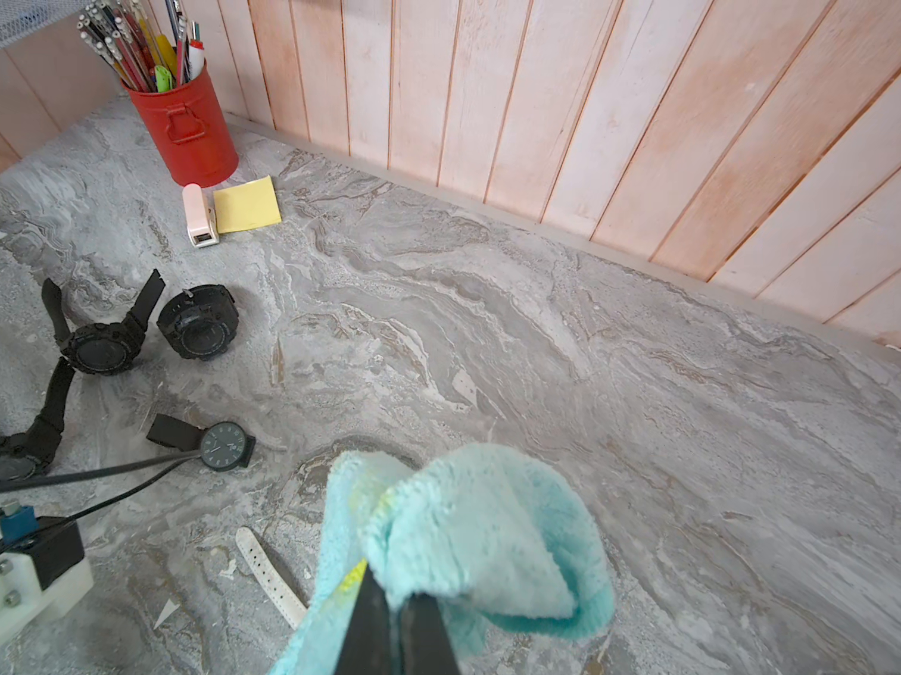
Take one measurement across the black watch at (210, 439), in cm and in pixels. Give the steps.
Physical size ≈ 8.6 cm
Edge pixels: (157, 415), (250, 458)
Size in pixels = √((250 - 157)² + (458 - 415)²) = 102 px
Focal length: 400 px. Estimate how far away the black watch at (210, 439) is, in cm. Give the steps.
Distance = focal length × physical size / size in pixels = 400 × 8.6 / 102 = 33.7 cm
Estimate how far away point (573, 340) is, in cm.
40.9
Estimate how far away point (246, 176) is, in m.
0.547
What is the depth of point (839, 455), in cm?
34.8
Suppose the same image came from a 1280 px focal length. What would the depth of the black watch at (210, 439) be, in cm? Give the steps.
Distance = focal length × physical size / size in pixels = 1280 × 8.6 / 102 = 107.9 cm
